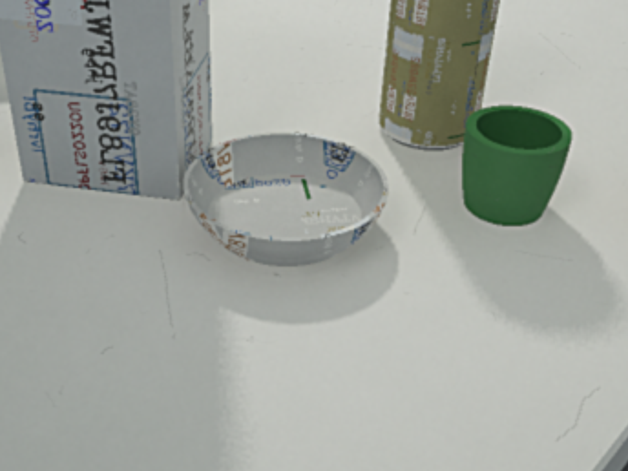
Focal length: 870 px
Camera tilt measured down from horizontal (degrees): 35
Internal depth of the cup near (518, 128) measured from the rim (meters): 0.038
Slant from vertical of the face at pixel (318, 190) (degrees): 90
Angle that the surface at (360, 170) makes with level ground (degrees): 67
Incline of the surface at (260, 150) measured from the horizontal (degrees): 67
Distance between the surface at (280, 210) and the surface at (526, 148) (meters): 0.122
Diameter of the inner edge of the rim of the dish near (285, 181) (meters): 0.087
